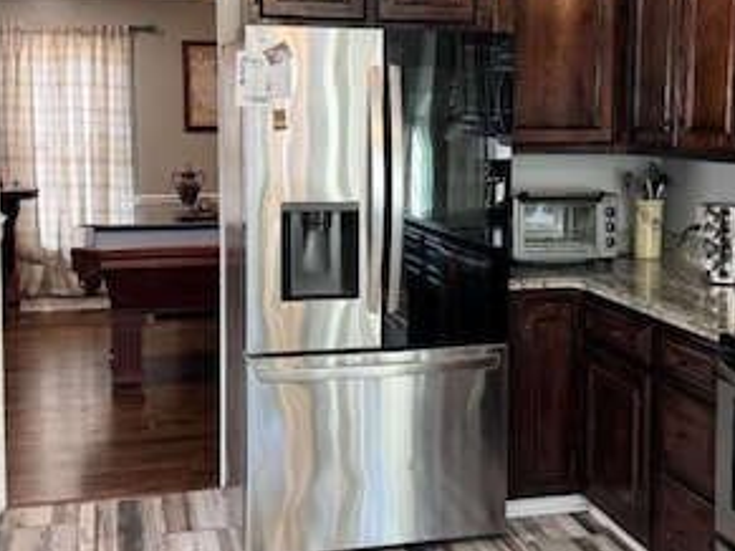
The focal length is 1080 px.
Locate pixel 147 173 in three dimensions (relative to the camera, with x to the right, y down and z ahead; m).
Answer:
(-1.70, -0.80, 8.42)

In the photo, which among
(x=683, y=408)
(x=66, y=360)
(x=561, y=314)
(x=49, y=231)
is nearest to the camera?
(x=683, y=408)

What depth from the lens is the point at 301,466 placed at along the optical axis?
3.71 metres

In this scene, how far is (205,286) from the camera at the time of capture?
228 inches

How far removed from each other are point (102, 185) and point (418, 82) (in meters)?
5.21

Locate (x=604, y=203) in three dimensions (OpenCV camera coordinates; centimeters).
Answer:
(95, -29, 427)

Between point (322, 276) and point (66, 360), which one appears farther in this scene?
point (66, 360)

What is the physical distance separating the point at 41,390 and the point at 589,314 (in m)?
3.33

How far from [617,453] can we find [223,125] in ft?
6.28

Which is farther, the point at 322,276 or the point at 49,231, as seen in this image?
the point at 49,231

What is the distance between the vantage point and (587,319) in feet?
13.0

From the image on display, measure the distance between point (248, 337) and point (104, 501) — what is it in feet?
3.76

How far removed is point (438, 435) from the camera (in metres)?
3.81

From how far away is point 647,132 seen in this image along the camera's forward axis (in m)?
4.01

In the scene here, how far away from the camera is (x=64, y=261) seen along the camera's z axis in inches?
331

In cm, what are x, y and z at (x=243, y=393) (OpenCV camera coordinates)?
(-43, 41, 382)

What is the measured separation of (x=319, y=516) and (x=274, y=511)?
0.16 meters

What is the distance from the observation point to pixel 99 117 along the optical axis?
27.2 ft

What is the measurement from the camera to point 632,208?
4546mm

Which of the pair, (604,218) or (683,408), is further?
(604,218)

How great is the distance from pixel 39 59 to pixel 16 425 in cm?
370

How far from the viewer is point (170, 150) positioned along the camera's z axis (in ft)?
27.7

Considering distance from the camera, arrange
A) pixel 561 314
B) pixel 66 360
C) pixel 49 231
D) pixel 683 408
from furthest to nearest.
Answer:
pixel 49 231, pixel 66 360, pixel 561 314, pixel 683 408
